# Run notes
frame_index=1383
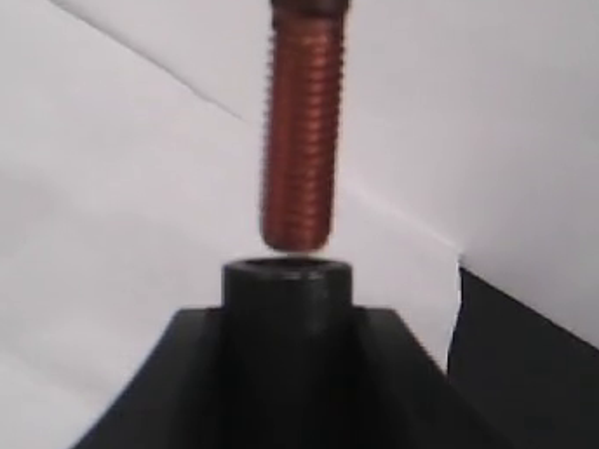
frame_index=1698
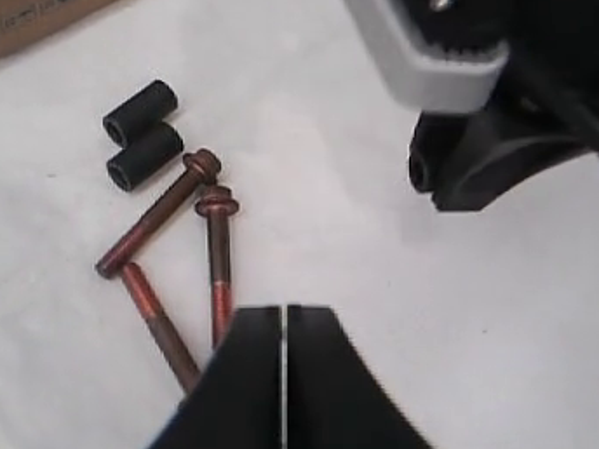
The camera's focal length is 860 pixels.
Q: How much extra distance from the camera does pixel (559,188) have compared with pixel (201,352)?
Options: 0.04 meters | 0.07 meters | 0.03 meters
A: 0.07 meters
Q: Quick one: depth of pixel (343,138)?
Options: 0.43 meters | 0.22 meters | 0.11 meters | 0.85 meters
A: 0.43 meters
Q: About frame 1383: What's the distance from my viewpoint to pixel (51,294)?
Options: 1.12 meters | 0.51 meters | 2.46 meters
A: 0.51 meters
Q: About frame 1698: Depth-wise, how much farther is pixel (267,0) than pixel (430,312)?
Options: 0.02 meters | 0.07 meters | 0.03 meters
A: 0.07 meters
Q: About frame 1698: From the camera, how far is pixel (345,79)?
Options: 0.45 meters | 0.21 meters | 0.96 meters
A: 0.45 meters
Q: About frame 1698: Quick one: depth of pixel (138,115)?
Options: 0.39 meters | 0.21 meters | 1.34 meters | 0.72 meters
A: 0.39 meters
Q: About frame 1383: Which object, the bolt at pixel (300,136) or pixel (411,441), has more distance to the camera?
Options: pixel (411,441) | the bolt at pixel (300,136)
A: the bolt at pixel (300,136)
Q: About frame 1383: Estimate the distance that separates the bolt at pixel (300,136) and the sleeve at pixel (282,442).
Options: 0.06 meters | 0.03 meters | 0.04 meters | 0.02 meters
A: 0.04 meters
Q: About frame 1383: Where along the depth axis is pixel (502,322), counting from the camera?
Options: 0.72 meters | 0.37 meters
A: 0.72 meters
